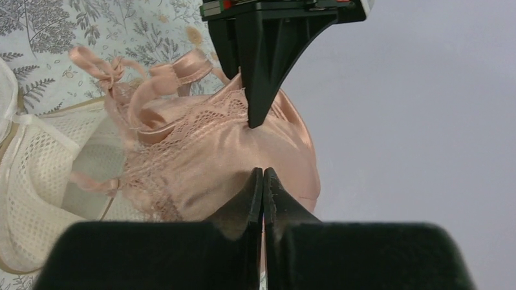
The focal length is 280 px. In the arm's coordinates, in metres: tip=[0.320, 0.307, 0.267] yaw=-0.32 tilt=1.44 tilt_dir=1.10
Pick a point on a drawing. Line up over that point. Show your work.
Drawing: at (24, 2)
Where the gripper would land: (232, 184)
Error right in the picture ≈ -0.137 m
Error up in the picture ≈ 0.244 m
Picture right, in the arm's axes = (cos(yaw), sin(yaw)) = (cos(-0.32), sin(-0.32)) = (0.949, -0.315)
Picture up, in the arm's axes = (-sin(yaw), cos(yaw)) = (0.315, 0.949)
Move = error right × picture right + error up × picture up = -0.137 × (0.949, -0.315) + 0.244 × (0.315, 0.949) = (-0.053, 0.275) m
Target = tip + move = (0.320, 0.307) + (-0.053, 0.275) = (0.267, 0.582) m
Length of the move = √((-0.053)² + 0.275²) = 0.280 m
Lined up to begin with (within 0.02 m)? 0.280 ≥ 0.02, so no
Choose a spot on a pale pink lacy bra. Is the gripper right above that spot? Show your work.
Pale pink lacy bra: at (194, 147)
Where the gripper would land: (232, 184)
Error right in the picture ≈ -0.022 m
Error up in the picture ≈ 0.019 m
Picture right, in the arm's axes = (cos(yaw), sin(yaw)) = (cos(-0.32), sin(-0.32)) = (0.949, -0.315)
Picture up, in the arm's axes = (-sin(yaw), cos(yaw)) = (0.315, 0.949)
Move = error right × picture right + error up × picture up = -0.022 × (0.949, -0.315) + 0.019 × (0.315, 0.949) = (-0.015, 0.025) m
Target = tip + move = (0.320, 0.307) + (-0.015, 0.025) = (0.305, 0.332) m
Length of the move = √((-0.015)² + 0.025²) = 0.029 m
Lined up (within 0.02 m)? 0.029 ≥ 0.02, so no
